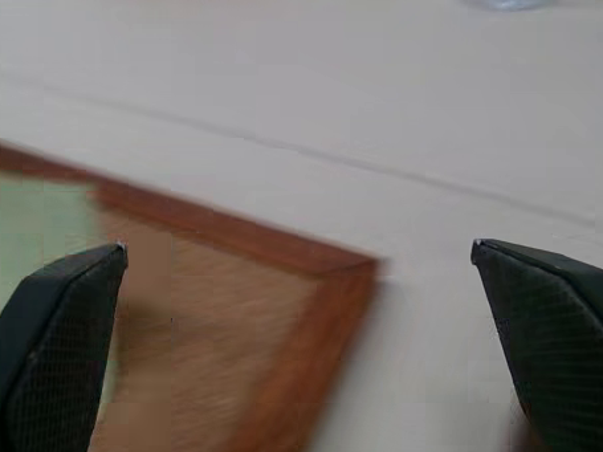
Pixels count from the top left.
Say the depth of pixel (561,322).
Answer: 3.1 inches.
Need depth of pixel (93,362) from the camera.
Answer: 3.2 inches.
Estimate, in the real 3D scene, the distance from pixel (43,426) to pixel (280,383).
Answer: 4.0 inches.
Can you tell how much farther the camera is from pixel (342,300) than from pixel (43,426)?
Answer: 4.7 inches.
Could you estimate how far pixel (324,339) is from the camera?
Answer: 6.6 inches.
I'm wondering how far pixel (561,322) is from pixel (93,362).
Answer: 2.8 inches.
